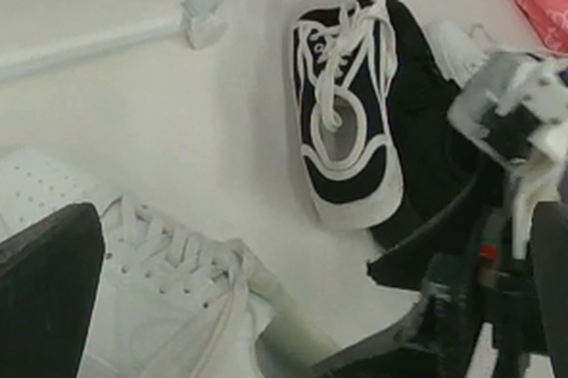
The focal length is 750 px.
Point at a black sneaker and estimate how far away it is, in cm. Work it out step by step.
Pixel: (342, 39)
Endpoints: (296, 106), (385, 96)
Size in the image = sqrt((385 - 296)**2 + (106 - 96)**2) = 90 px
Actual size ~ 7.5 cm
Depth = focal length * actual size / size in the image = 750 * 7.5 / 90 = 62.5 cm
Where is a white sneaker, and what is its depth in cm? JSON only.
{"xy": [202, 340], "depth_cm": 42.2}
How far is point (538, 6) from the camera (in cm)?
98.6
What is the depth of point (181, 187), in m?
0.570
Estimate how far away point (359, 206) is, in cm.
58.3
